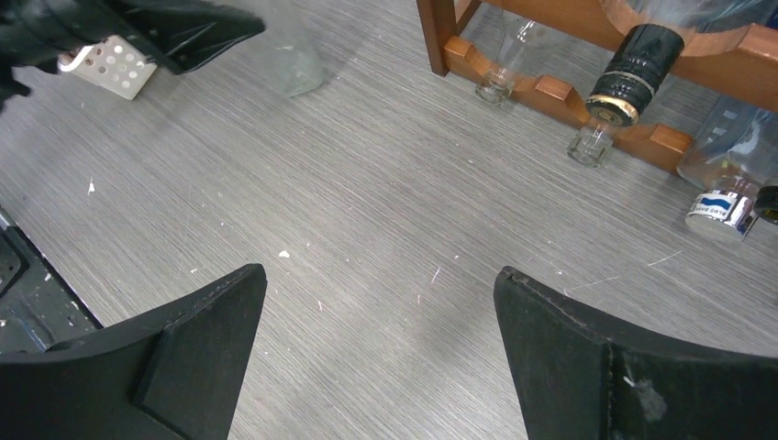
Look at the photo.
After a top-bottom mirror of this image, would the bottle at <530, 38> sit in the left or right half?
right
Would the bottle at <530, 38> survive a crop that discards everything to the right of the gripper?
no
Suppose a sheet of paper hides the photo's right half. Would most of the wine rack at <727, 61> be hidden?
yes
